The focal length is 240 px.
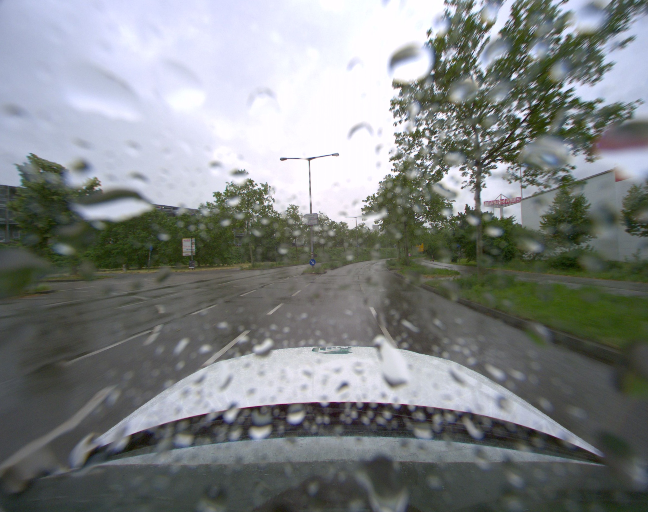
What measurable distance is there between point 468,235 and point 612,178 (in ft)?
48.0

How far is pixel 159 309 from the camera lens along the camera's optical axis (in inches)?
280

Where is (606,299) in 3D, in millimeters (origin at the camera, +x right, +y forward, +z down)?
(7047, 6145, 1127)

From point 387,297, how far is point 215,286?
28.8 ft

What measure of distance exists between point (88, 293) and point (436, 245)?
2109 inches

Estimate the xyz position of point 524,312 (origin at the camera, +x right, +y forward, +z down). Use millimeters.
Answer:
(4415, 5460, 1295)

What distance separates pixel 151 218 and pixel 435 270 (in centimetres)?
4628

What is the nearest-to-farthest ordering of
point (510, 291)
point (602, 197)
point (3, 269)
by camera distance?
point (510, 291)
point (602, 197)
point (3, 269)

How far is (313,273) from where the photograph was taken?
20.0m

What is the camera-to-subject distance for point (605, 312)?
445cm

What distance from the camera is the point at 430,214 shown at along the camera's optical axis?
23.4 m

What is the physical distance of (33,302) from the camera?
29.0ft

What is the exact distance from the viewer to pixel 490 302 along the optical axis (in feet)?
22.1

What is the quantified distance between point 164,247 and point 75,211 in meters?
17.0

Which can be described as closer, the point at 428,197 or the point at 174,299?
the point at 174,299

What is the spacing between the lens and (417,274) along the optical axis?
644 inches

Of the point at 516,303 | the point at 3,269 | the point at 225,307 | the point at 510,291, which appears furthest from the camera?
the point at 3,269

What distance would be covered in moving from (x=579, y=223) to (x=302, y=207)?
83.3 ft

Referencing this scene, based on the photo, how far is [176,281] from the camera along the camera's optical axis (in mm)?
15423

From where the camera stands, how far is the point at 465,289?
8.73 meters

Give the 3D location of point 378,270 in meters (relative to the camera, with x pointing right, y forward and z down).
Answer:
(4.83, 23.49, 1.54)

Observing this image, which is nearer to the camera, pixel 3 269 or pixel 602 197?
pixel 602 197

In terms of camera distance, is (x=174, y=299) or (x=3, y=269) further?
(x=3, y=269)
